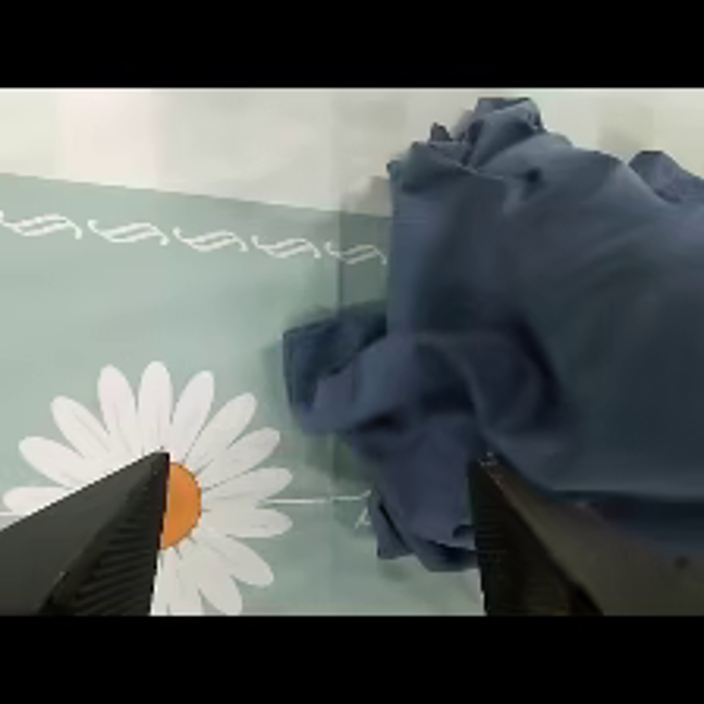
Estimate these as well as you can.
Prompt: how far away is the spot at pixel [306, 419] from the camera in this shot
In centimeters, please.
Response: Roughly 34.1 centimeters.

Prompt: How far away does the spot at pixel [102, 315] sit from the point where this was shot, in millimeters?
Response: That's 306 millimeters.

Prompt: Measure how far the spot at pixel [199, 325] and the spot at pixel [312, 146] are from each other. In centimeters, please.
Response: That's roughly 9.7 centimeters.

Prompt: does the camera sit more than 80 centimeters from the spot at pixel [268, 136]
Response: No.

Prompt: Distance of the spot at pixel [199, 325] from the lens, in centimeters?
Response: Approximately 32.2 centimeters.

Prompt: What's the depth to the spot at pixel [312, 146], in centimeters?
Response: Roughly 34.2 centimeters from the viewpoint.

